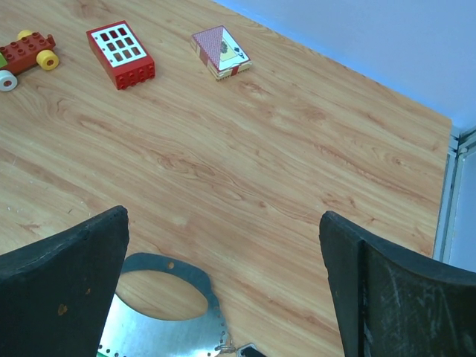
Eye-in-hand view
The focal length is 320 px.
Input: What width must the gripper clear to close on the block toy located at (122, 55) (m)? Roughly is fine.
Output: 0.07 meters.
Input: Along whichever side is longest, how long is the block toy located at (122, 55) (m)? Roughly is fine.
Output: 0.10 meters.
